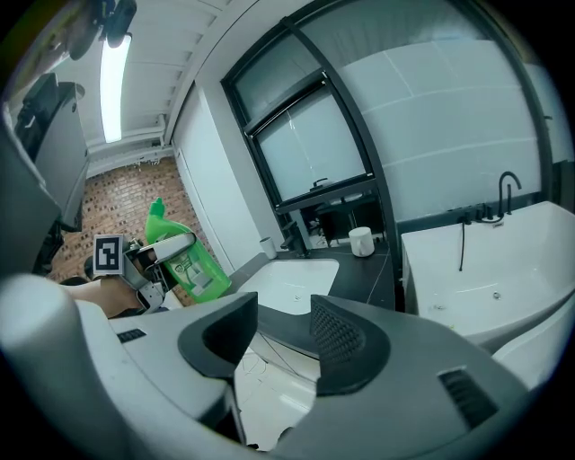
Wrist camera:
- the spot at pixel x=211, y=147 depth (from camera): 106.8 centimetres.
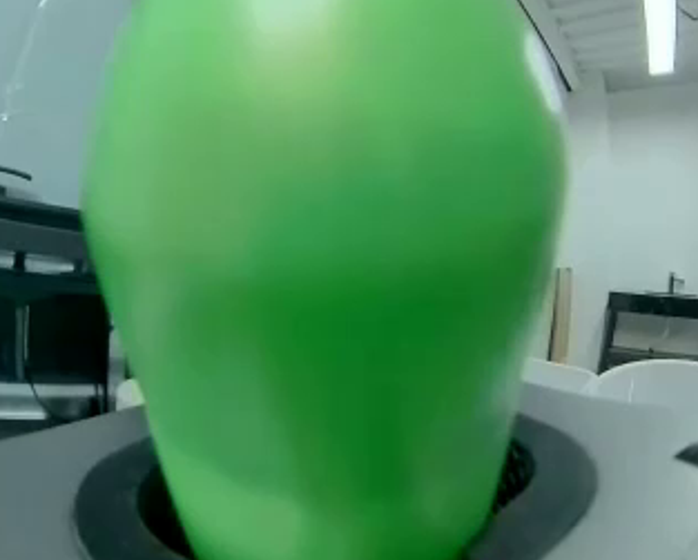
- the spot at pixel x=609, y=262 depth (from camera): 265.2 centimetres.
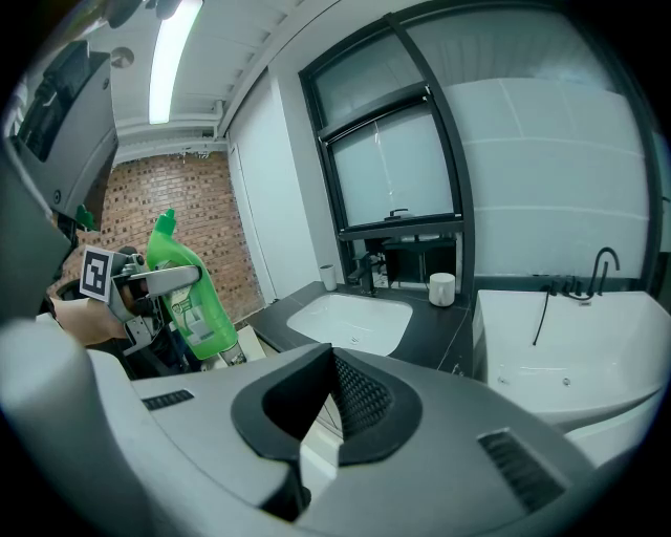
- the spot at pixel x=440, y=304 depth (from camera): 44.6 centimetres.
